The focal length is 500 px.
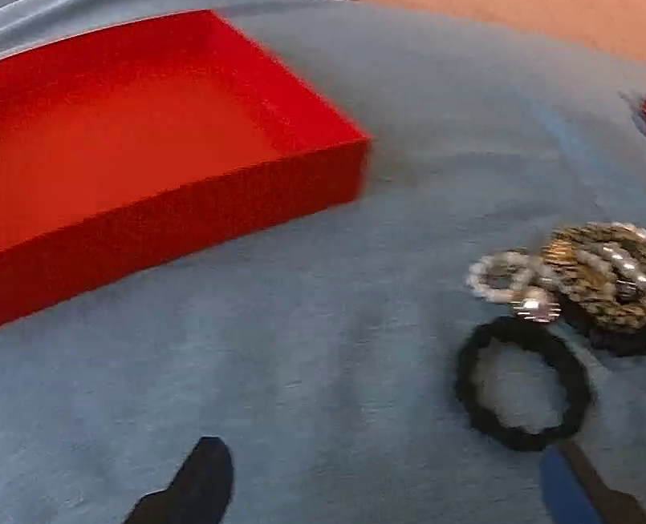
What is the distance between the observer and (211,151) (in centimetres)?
26.1

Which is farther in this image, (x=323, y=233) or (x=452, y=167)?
(x=452, y=167)

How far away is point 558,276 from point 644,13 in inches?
23.06

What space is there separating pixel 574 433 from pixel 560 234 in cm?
9.5

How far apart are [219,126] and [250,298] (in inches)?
5.29

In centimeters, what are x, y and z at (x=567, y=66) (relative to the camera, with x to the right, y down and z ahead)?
(24.1, -20.8, 43.1)

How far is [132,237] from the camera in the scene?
0.185 metres

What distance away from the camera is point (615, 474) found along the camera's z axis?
136 mm

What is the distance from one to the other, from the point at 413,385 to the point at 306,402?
0.038 m

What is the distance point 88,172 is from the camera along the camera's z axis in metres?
0.244

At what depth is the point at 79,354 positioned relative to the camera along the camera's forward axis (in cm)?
16.6

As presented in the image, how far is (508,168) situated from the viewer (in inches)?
10.80

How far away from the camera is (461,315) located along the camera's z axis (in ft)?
0.623

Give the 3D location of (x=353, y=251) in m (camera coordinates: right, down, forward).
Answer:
(0.013, -0.005, 0.213)

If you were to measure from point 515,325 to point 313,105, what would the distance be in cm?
15.4

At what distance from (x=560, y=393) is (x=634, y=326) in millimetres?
49

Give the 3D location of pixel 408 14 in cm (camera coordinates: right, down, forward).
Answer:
(8.6, -27.5, 49.0)

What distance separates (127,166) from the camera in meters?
0.249

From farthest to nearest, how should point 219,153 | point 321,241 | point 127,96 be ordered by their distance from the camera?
1. point 127,96
2. point 219,153
3. point 321,241

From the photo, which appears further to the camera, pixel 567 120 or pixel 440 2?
pixel 440 2

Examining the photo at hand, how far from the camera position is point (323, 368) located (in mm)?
169

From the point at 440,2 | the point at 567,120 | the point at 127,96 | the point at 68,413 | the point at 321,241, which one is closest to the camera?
the point at 68,413

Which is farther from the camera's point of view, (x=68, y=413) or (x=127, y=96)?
(x=127, y=96)
